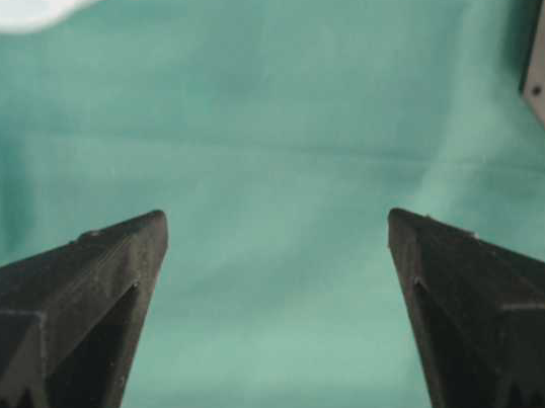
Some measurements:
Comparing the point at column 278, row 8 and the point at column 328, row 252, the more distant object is the point at column 328, row 252.
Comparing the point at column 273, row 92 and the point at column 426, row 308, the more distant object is the point at column 273, row 92.
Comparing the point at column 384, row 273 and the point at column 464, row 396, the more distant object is the point at column 384, row 273.
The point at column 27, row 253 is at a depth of forty-one centimetres.
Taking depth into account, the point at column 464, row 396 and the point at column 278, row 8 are twenty-eight centimetres apart.
